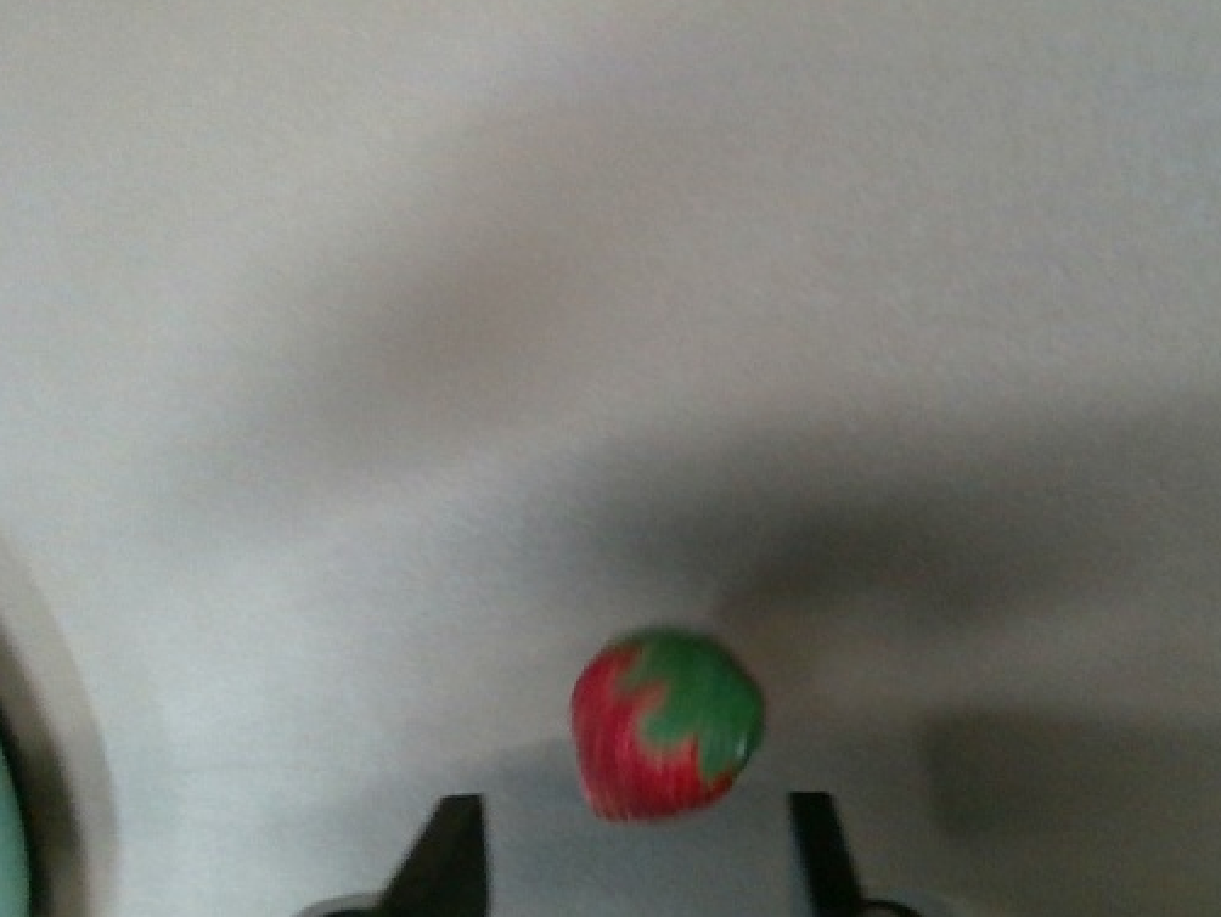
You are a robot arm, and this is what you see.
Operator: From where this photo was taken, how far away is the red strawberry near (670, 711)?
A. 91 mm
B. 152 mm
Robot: B
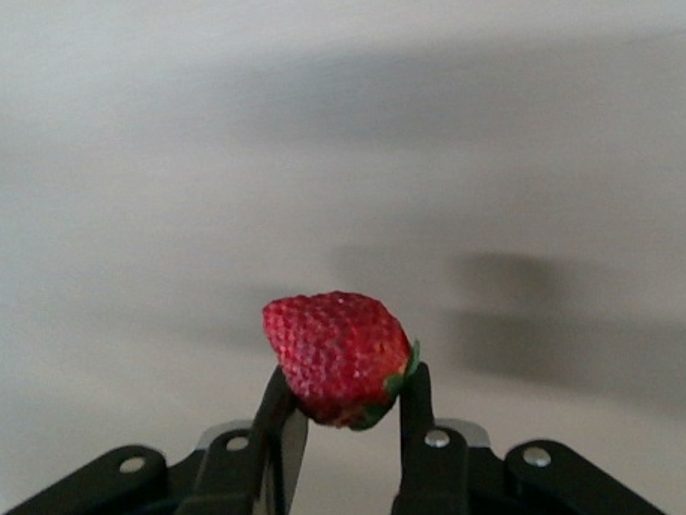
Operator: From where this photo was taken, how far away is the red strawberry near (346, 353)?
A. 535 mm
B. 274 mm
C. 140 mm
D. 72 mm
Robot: C
